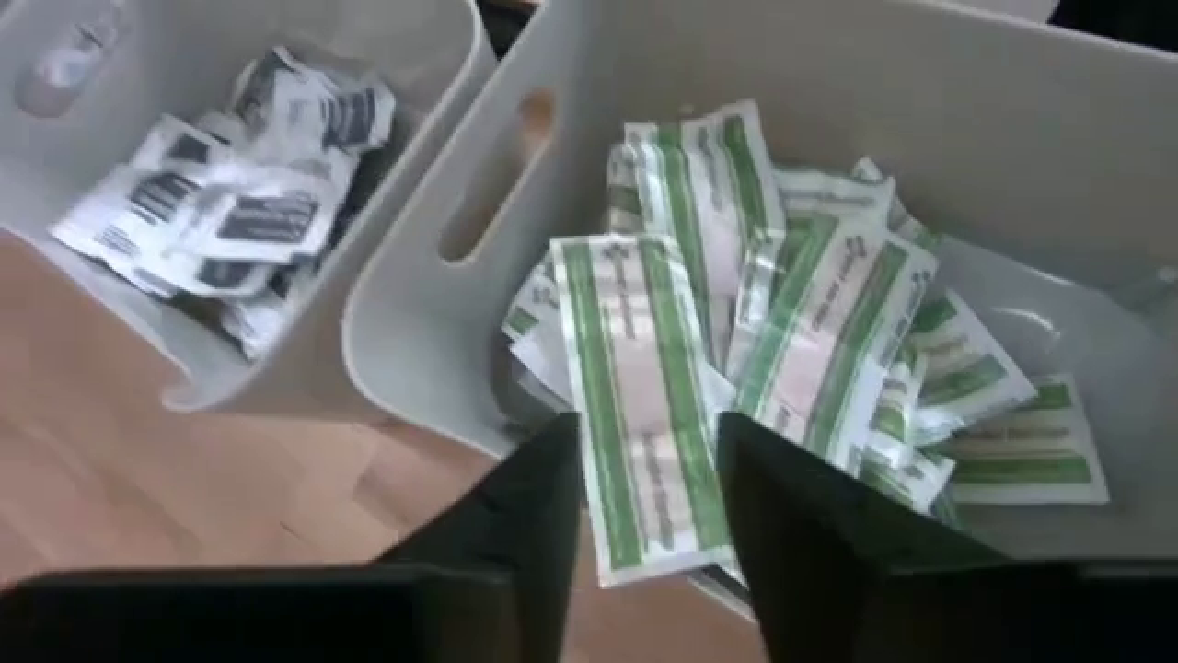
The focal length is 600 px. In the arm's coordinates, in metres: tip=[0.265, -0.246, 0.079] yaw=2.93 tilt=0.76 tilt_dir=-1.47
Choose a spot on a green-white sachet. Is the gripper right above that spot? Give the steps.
Green-white sachet: at (623, 284)
Spot straight below the gripper: (684, 458)
Offset right in the picture ≈ -0.014 m
Offset up in the picture ≈ 0.046 m
Picture right, in the arm's axes = (cos(yaw), sin(yaw)) = (cos(2.93), sin(2.93)) = (-0.978, 0.210)
Picture up, in the arm's axes = (-sin(yaw), cos(yaw)) = (-0.210, -0.978)
Move = offset right × picture right + offset up × picture up = -0.014 × (-0.978, 0.210) + 0.046 × (-0.210, -0.978) = (0.004, -0.048) m
Goal = tip + move = (0.265, -0.246) + (0.004, -0.048) = (0.269, -0.294) m
Length of the move = √(0.004² + (-0.048)²) = 0.048 m
Lined up (within 0.02 m)? 0.048 ≥ 0.02, so no
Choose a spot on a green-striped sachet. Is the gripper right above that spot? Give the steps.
Green-striped sachet: at (976, 387)
Spot straight below the gripper: (684, 458)
Offset right in the picture ≈ 0.072 m
Offset up in the picture ≈ 0.018 m
Picture right, in the arm's axes = (cos(yaw), sin(yaw)) = (cos(2.93), sin(2.93)) = (-0.978, 0.210)
Picture up, in the arm's axes = (-sin(yaw), cos(yaw)) = (-0.210, -0.978)
Move = offset right × picture right + offset up × picture up = 0.072 × (-0.978, 0.210) + 0.018 × (-0.210, -0.978) = (-0.074, -0.002) m
Goal = tip + move = (0.265, -0.246) + (-0.074, -0.002) = (0.191, -0.248) m
Length of the move = √((-0.074)² + (-0.002)²) = 0.074 m
Lined up (within 0.02 m)? 0.074 ≥ 0.02, so no
